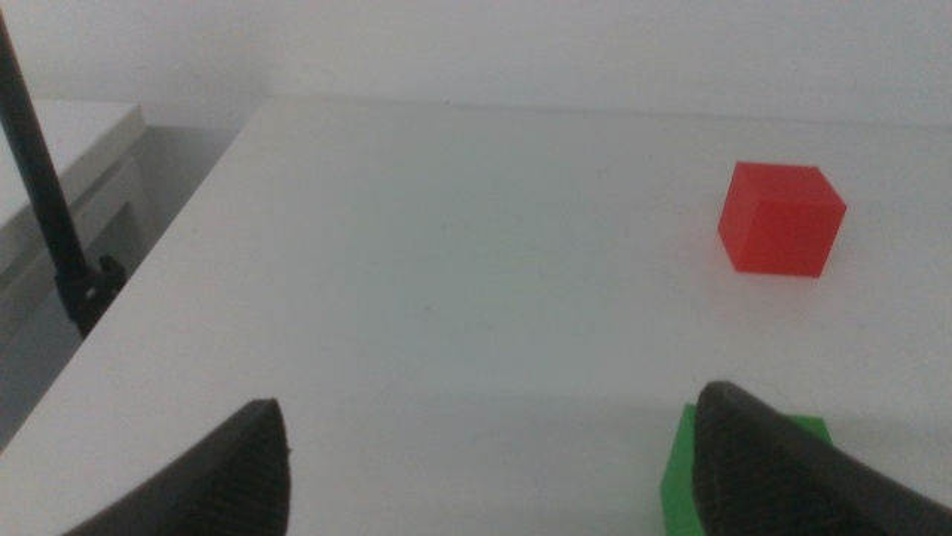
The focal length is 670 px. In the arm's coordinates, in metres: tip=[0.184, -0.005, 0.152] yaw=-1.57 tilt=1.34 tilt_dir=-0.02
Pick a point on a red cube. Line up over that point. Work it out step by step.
Red cube: pixel (781, 219)
Spot straight below the gripper: below the picture
Gap right in the picture ≈ 0.184 m
Gap up in the picture ≈ 0.262 m
Picture right, in the arm's axes = (cos(yaw), sin(yaw)) = (cos(-1.57), sin(-1.57)) = (0.001, -1.000)
Picture up, in the arm's axes = (-sin(yaw), cos(yaw)) = (1.000, 0.001)
Move = gap right × picture right + gap up × picture up = 0.184 × (0.001, -1.000) + 0.262 × (1.000, 0.001) = (0.262, -0.184) m
New position = tip + move = (0.184, -0.005) + (0.262, -0.184) = (0.446, -0.189) m
Distance to move = √(0.262² + (-0.184)²) = 0.320 m
Lined up already (within 0.02 m)? 0.320 ≥ 0.02, so no
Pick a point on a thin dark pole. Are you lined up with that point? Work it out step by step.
Thin dark pole: pixel (43, 194)
Spot straight below the gripper: below the picture
Gap right in the picture ≈ -0.267 m
Gap up in the picture ≈ 0.301 m
Picture right, in the arm's axes = (cos(yaw), sin(yaw)) = (cos(-1.57), sin(-1.57)) = (0.001, -1.000)
Picture up, in the arm's axes = (-sin(yaw), cos(yaw)) = (1.000, 0.001)
Move = gap right × picture right + gap up × picture up = -0.267 × (0.001, -1.000) + 0.301 × (1.000, 0.001) = (0.301, 0.267) m
New position = tip + move = (0.184, -0.005) + (0.301, 0.267) = (0.485, 0.262) m
Distance to move = √(0.301² + 0.267²) = 0.402 m
Lined up (within 0.02 m)? 0.402 ≥ 0.02, so no
